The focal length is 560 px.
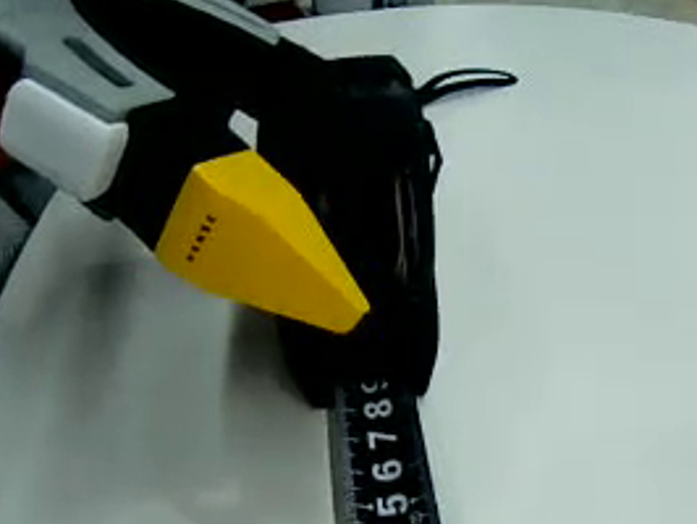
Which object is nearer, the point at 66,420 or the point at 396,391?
the point at 396,391

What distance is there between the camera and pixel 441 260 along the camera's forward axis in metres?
0.21

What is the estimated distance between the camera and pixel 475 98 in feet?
1.04

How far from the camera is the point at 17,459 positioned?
6.47 inches

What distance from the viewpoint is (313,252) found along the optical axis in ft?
0.41

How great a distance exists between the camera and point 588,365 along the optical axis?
0.546 ft

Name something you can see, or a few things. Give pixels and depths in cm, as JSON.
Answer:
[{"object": "short exposed blade", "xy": [386, 501], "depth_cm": 12.7}]

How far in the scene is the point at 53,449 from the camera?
0.17 metres

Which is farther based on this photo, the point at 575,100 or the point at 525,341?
the point at 575,100

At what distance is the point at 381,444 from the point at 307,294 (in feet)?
0.15

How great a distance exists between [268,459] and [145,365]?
0.211ft

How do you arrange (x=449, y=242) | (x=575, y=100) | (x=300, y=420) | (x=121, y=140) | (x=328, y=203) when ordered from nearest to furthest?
(x=121, y=140) < (x=328, y=203) < (x=300, y=420) < (x=449, y=242) < (x=575, y=100)

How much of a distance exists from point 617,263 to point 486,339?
6.9cm

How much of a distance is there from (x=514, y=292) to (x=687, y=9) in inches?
148.64

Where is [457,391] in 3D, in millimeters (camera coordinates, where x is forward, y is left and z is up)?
(165, -33, -39)

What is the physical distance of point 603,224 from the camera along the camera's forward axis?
22.1 cm

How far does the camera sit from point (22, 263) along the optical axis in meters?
0.25

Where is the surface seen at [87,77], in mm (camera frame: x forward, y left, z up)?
(121, 63, 48)
